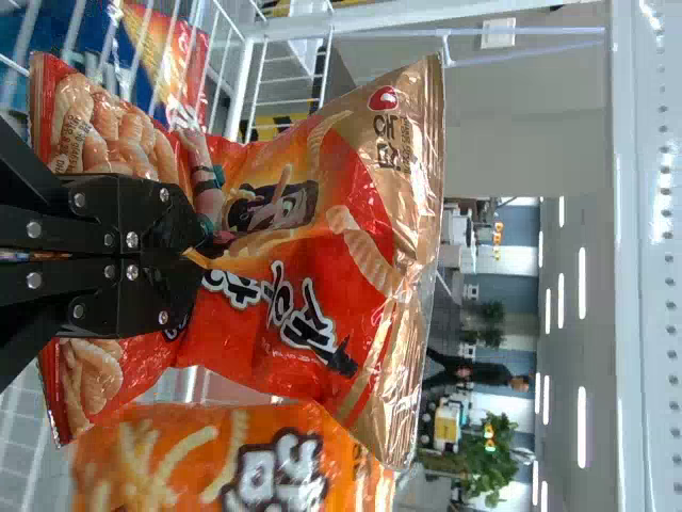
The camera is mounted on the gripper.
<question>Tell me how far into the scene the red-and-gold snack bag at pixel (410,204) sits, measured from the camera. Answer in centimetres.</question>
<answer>about 16.5 centimetres</answer>
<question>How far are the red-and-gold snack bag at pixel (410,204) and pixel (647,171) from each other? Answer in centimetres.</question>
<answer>about 23.6 centimetres</answer>
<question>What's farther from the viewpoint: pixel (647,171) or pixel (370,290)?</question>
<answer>pixel (647,171)</answer>
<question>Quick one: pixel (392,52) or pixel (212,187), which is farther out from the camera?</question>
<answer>pixel (392,52)</answer>
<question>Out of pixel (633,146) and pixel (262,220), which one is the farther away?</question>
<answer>pixel (633,146)</answer>
